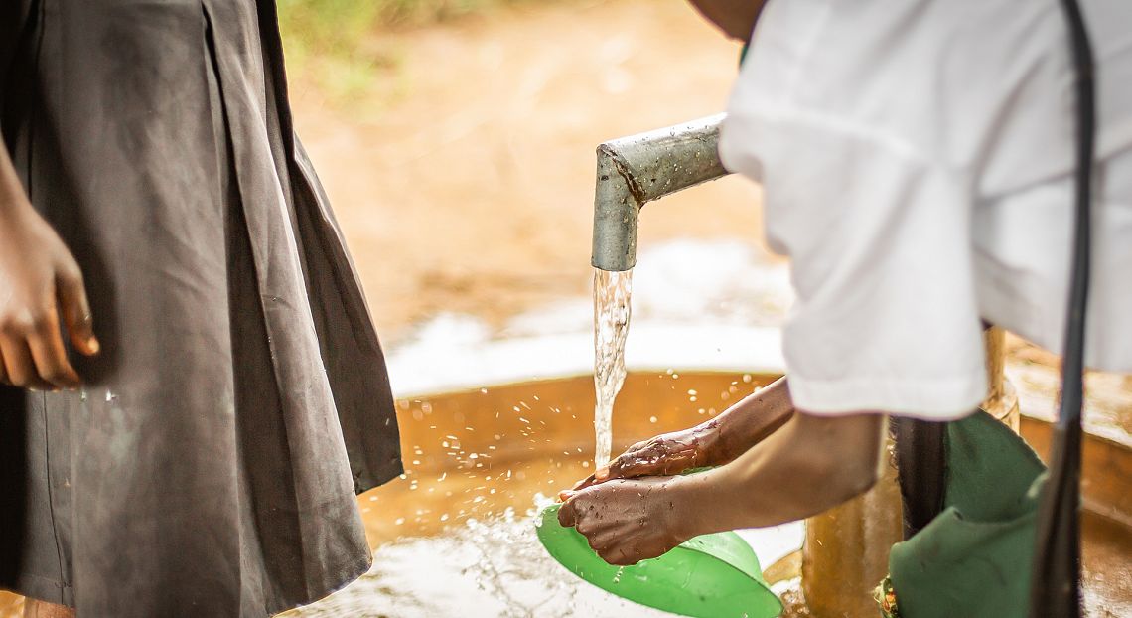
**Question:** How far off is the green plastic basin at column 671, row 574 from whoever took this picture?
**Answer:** 172.9 centimeters

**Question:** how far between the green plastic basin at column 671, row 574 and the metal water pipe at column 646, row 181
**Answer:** 42.5 centimeters

